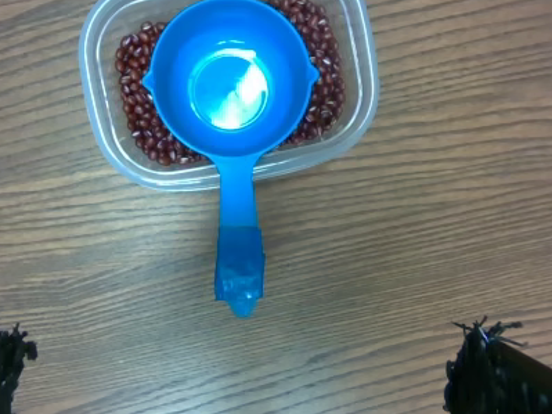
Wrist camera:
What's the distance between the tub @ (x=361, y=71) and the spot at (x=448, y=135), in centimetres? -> It comes to 11.3 centimetres.
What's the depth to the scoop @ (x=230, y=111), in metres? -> The depth is 0.273 metres.
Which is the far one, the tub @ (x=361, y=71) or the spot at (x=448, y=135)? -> The spot at (x=448, y=135) is deeper.
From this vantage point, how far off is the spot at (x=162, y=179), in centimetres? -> It's roughly 24.4 centimetres from the lens.
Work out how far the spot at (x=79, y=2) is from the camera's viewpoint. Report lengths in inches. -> 11.5 inches, roughly.
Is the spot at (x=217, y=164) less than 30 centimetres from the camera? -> yes
